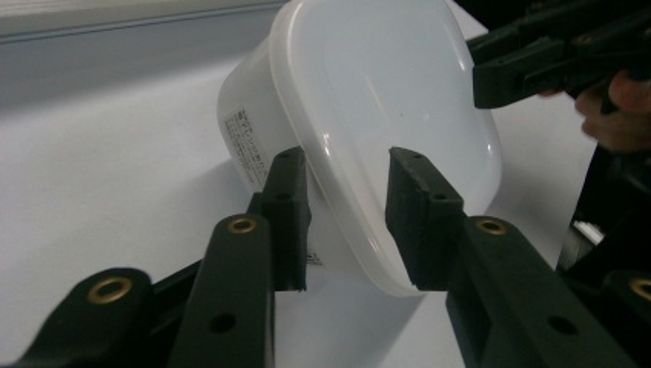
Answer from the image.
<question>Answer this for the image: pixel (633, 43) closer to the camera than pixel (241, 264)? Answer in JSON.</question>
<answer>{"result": false}</answer>
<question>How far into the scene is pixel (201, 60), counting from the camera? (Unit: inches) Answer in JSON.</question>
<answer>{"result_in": 8.4}</answer>
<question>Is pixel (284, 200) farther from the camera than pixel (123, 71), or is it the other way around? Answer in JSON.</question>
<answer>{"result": "pixel (123, 71)"}</answer>
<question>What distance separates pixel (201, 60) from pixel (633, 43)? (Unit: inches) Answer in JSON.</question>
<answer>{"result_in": 8.8}</answer>
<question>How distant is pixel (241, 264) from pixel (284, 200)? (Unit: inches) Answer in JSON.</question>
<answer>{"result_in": 0.8}</answer>
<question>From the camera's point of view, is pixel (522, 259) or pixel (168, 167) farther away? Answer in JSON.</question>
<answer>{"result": "pixel (168, 167)"}</answer>
